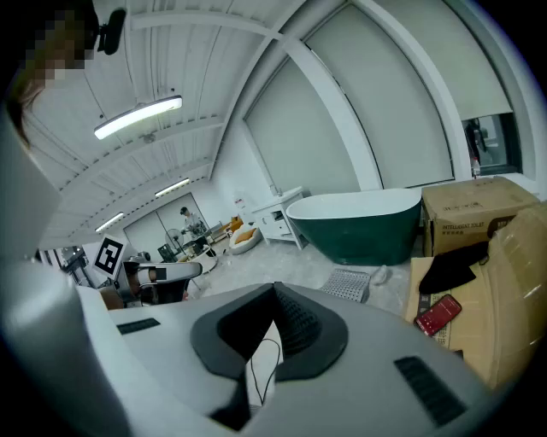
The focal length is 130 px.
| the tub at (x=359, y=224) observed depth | 0.819 meters |
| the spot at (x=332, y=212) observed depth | 1.464 meters |
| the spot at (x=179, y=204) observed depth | 4.751 meters |
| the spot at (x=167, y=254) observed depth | 3.902 meters |
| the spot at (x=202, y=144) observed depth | 2.797 meters |
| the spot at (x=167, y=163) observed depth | 2.613 meters |
